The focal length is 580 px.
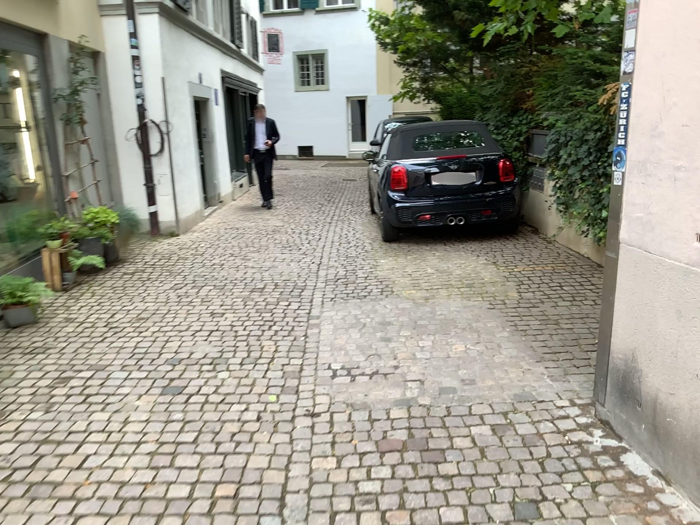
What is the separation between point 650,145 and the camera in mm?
2293

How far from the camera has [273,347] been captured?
12.8 ft

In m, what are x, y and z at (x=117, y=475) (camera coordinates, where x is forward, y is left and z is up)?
(2.48, 0.97, -0.91)

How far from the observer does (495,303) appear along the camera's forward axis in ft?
15.0

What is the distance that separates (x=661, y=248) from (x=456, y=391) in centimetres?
133

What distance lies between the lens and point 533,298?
4648 millimetres

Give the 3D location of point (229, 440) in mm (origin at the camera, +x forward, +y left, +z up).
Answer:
(2764, 544, -845)

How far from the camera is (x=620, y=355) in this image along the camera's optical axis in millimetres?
2584

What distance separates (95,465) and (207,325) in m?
1.81

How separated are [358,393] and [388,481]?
2.64 feet

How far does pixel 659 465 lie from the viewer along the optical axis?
234 cm

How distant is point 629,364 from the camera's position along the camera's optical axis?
2.52m

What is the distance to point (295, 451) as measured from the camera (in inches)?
105

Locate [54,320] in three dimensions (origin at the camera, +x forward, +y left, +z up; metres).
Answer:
(4.45, 2.22, -0.44)

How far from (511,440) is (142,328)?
279cm

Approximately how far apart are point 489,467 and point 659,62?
175 cm

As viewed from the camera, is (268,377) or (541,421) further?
(268,377)

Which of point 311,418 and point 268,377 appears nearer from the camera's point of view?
point 311,418

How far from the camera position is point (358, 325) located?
13.9 ft

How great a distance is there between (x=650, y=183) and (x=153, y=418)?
2.55 metres
